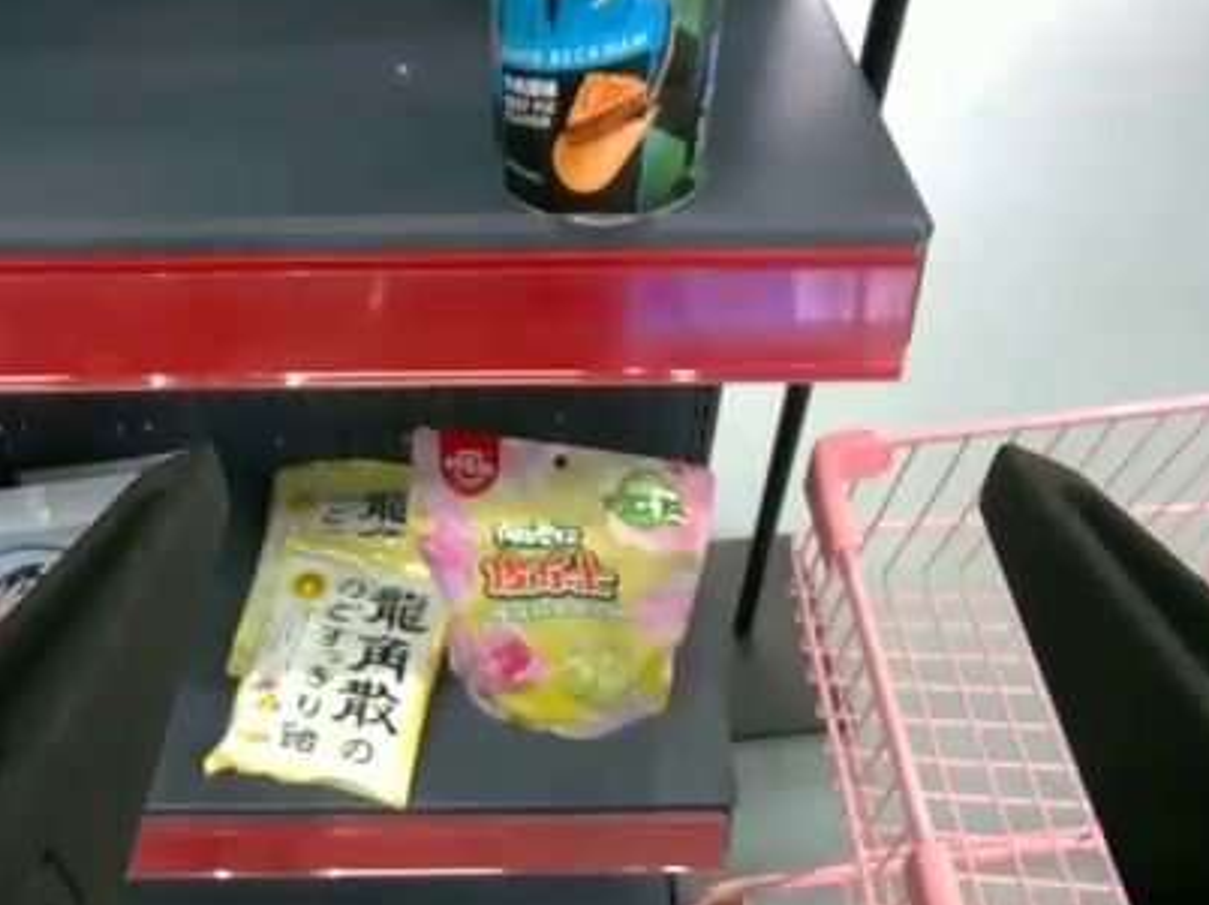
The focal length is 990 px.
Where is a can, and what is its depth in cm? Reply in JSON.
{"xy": [609, 34], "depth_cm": 24.2}
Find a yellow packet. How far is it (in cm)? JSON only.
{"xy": [335, 690], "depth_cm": 63.7}
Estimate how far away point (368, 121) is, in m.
0.33
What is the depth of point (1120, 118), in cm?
218.0
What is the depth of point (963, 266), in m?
1.88
